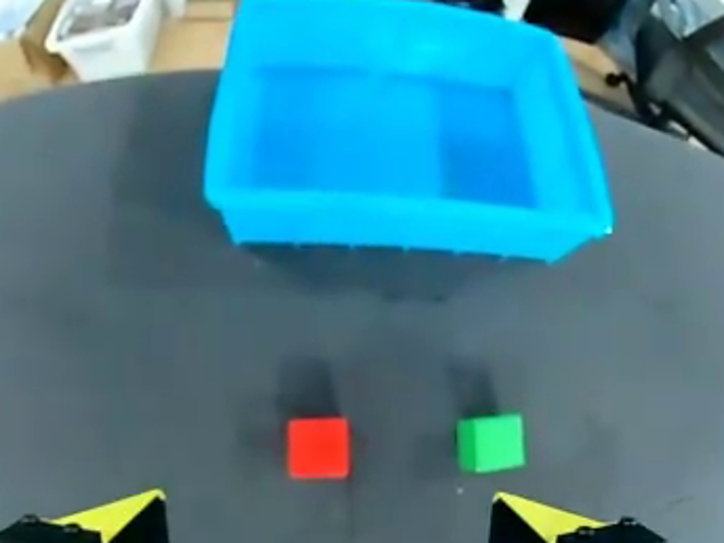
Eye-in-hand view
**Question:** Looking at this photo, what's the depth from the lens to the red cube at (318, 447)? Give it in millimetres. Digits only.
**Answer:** 225

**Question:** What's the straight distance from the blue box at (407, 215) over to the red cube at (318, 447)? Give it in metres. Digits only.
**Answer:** 0.13

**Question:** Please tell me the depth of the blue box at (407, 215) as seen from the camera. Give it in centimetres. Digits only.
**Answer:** 23

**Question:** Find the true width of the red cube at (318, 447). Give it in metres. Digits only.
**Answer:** 0.03

